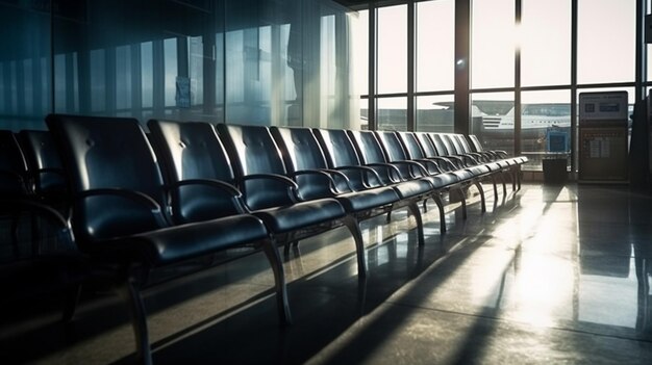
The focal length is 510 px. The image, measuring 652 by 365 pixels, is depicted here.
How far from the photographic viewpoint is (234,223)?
1.80 m

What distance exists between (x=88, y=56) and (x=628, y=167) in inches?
328

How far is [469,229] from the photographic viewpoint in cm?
436

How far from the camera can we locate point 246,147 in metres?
2.82

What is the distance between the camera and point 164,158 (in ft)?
7.46

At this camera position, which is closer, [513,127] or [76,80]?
[76,80]

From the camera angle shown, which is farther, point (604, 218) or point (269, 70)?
point (269, 70)

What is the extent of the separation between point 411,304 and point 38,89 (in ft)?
13.8

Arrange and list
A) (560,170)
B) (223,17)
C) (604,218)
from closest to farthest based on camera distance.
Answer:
(604,218), (223,17), (560,170)

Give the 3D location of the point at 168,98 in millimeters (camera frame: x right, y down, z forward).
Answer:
(-1739, -930, 5656)

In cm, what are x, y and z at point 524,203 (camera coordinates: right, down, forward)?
(245, 26, 634)

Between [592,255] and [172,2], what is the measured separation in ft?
16.8

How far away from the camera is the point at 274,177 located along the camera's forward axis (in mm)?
2572

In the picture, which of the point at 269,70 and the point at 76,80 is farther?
the point at 269,70

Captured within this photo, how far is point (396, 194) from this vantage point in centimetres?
306

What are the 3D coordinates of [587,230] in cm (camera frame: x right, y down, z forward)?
(216, 39, 423)

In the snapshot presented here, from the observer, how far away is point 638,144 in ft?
26.8

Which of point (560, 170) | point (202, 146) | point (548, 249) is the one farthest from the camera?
point (560, 170)

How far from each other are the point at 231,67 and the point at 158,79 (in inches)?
37.1

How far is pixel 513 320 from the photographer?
79.5 inches

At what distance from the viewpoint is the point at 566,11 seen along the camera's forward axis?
31.0 feet

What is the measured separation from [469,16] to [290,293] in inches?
352

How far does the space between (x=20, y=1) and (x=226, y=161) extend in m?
3.58
